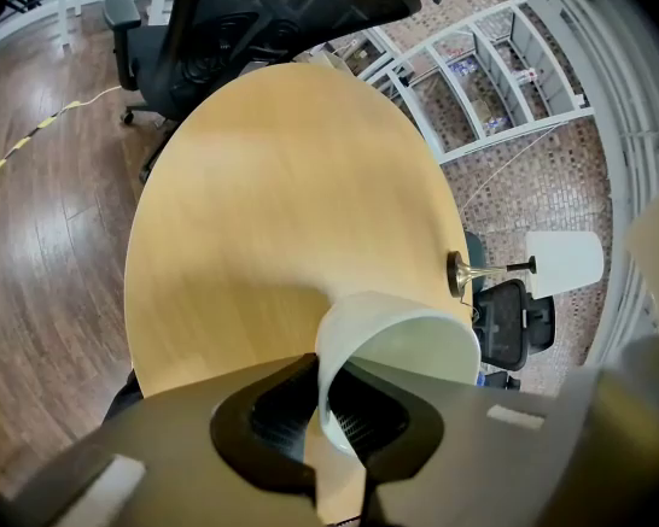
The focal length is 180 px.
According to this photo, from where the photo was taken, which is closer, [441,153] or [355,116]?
[355,116]

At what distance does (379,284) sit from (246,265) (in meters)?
0.16

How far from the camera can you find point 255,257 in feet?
0.41

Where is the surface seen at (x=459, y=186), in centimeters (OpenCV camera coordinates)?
(145.8, -87.1, 173.3)

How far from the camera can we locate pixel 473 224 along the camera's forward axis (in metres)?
1.80

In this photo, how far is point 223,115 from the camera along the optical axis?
0.11m

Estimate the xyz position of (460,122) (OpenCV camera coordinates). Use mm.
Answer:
(1371, -1470, 1391)

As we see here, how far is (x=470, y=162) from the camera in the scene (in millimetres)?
1543

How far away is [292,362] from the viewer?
91 millimetres

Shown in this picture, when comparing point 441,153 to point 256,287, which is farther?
point 441,153

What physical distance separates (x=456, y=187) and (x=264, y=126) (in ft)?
7.63

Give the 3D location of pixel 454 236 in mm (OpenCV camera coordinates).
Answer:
(411, -89, 536)

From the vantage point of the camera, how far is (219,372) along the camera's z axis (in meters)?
0.10

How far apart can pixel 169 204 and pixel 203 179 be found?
0.03 meters

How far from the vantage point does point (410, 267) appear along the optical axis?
11.18 inches

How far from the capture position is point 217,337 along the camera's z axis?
100 mm

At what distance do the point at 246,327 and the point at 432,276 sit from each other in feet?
1.17

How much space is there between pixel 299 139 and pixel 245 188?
3.49 inches

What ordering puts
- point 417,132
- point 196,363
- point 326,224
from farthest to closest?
1. point 417,132
2. point 326,224
3. point 196,363

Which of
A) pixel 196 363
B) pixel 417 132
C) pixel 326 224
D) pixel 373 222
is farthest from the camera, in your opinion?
pixel 417 132

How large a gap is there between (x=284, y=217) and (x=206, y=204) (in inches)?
2.35

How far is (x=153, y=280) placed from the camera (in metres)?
0.08

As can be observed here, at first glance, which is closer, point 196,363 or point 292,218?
point 196,363
